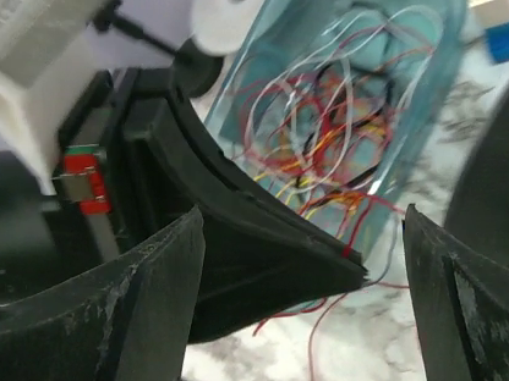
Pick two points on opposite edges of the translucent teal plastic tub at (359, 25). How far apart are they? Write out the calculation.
Real size: about 22.8 cm
Edge pixels: (249, 33), (433, 119)
Size in the image = sqrt((433 - 249)^2 + (119 - 33)^2) = 203 px
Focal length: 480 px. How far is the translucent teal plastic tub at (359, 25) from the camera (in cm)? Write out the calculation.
Depth = focal length * real size / size in the image = 480 * 22.8 / 203 = 53.9 cm
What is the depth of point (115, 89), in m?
0.172
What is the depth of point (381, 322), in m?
0.451
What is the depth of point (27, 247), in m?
0.152
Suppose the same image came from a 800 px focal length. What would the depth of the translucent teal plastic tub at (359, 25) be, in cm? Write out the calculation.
Depth = focal length * real size / size in the image = 800 * 22.8 / 203 = 89.9 cm
